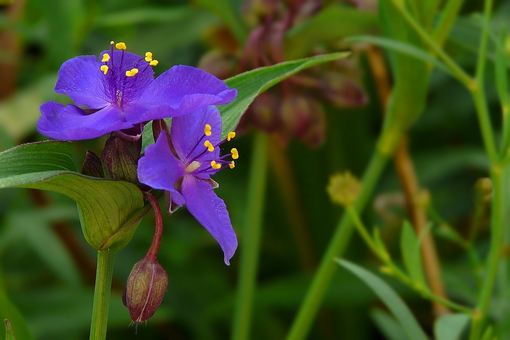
<question>If you measured the purple petal @ (x=183, y=92) with a tape, what would you get along its longest side (millimetres)? No need to be exact.</question>
<answer>21 mm</answer>
<question>What's the physical length of the purple spiderwort flower @ (x=124, y=95)?
1: 386 mm
2: 87 mm
3: 41 mm
4: 184 mm</question>
<answer>3</answer>
